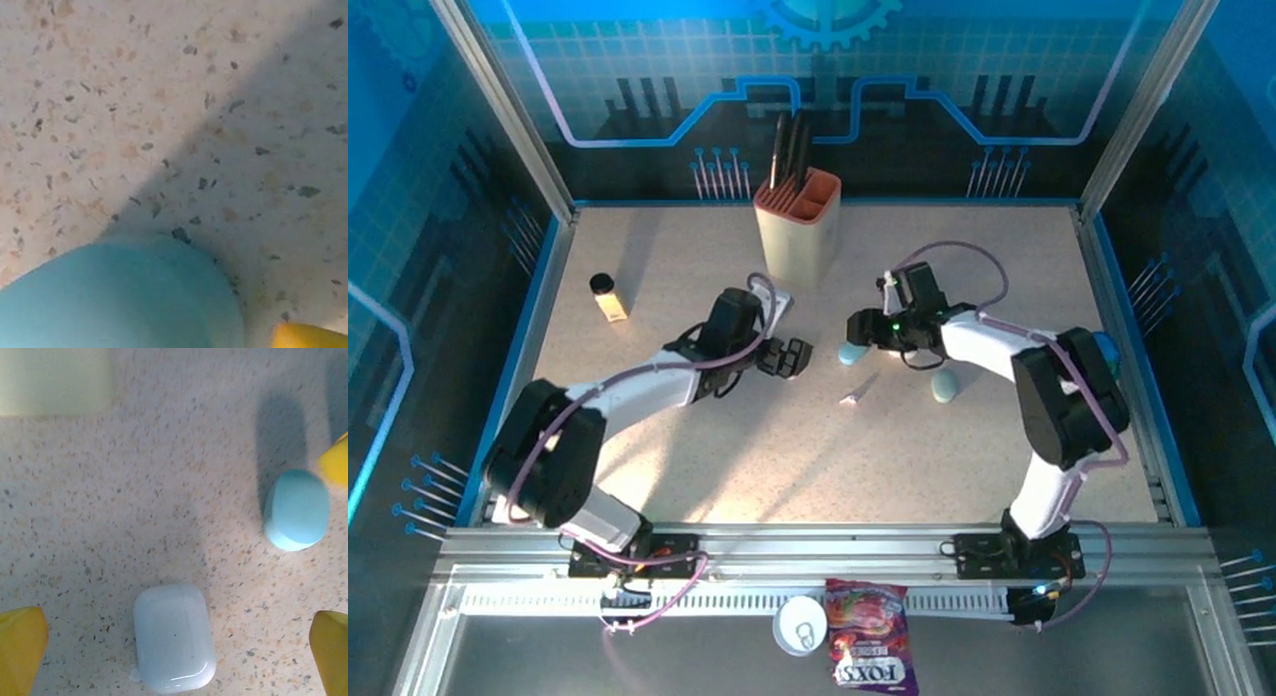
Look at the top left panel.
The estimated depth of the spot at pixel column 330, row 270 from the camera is 5 inches.
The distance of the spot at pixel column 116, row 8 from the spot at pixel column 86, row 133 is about 1 inch.
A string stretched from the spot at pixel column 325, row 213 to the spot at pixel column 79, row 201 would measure 2 inches.
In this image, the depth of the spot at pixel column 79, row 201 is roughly 6 inches.
